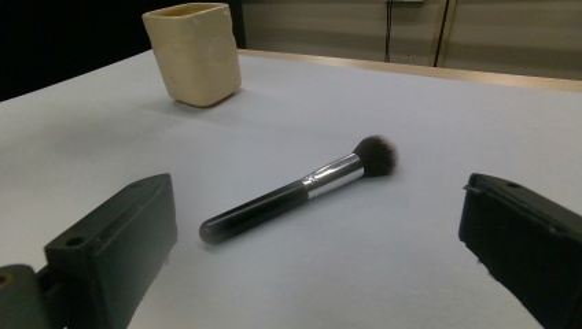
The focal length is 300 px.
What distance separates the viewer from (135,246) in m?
0.068

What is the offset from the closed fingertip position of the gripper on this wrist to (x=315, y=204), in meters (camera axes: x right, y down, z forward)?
(0.009, 0.024, 0.111)

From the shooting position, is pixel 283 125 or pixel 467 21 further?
pixel 467 21

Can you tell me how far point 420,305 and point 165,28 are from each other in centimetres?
34.4

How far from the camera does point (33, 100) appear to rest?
0.460 m

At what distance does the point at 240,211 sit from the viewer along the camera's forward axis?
20.4 centimetres

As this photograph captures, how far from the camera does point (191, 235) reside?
21.0cm

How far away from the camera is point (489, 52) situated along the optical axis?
127.0 centimetres

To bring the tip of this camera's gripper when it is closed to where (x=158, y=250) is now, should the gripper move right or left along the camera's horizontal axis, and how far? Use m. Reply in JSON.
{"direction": "left", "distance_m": 0.044}

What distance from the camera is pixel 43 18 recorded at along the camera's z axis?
71.1cm

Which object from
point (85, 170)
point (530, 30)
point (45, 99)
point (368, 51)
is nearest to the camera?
point (85, 170)

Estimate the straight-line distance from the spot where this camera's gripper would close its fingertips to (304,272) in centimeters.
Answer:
8.9

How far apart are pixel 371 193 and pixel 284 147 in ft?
0.324

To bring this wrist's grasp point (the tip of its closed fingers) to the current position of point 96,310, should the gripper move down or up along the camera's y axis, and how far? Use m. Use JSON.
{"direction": "down", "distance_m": 0.022}

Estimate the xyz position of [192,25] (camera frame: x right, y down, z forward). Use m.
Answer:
(-0.105, -0.149, 0.319)

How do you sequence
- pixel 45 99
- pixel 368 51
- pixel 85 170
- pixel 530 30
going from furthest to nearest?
1. pixel 368 51
2. pixel 530 30
3. pixel 45 99
4. pixel 85 170

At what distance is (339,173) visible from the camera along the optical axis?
0.750ft

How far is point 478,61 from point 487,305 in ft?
4.789

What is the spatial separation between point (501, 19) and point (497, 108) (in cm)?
119.7

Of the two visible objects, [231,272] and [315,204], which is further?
[315,204]

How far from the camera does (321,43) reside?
61.12 inches

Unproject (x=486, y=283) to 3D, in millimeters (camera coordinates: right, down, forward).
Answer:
(108, 65, 162)

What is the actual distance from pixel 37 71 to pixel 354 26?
1.247m

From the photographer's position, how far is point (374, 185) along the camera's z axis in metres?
0.235

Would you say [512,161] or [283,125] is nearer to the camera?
[512,161]

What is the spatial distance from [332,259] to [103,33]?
945 mm

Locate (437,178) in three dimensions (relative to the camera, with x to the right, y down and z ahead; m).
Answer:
(0.115, 0.012, 0.234)
